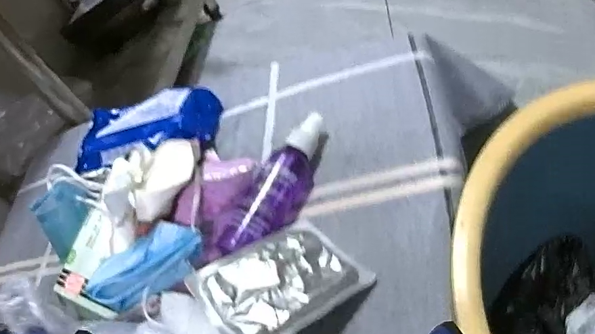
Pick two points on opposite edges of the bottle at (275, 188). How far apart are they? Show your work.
Actual span: about 4.0 cm
Opposite edges: (255, 173), (301, 208)
Span in the image = sqrt((301 - 255)^2 + (208 - 173)^2) = 58 px
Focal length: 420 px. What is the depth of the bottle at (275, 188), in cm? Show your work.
Depth = focal length * actual span / span in the image = 420 * 4.0 / 58 = 29.0 cm
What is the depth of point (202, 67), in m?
0.87
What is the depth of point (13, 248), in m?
0.43
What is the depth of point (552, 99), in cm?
21.6
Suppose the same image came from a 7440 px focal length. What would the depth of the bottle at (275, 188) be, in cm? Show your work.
Depth = focal length * actual span / span in the image = 7440 * 4.0 / 58 = 513.1 cm
